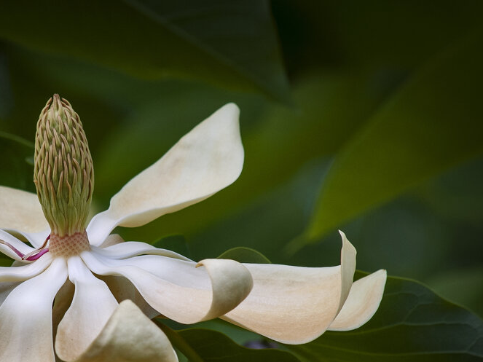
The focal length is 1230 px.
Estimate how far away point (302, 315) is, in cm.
40.2
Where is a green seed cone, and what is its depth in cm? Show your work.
Pixel: (63, 169)
Opposite edges: (55, 93), (69, 233)
Span in pixels = √((69 − 55)² + (233 − 93)²) = 141 px
True span ≈ 4.9 cm
Depth = focal length × true span / span in pixels = 1230 × 4.9 / 141 = 42.7 cm
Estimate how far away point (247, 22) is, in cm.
62.0
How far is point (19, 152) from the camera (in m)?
0.547
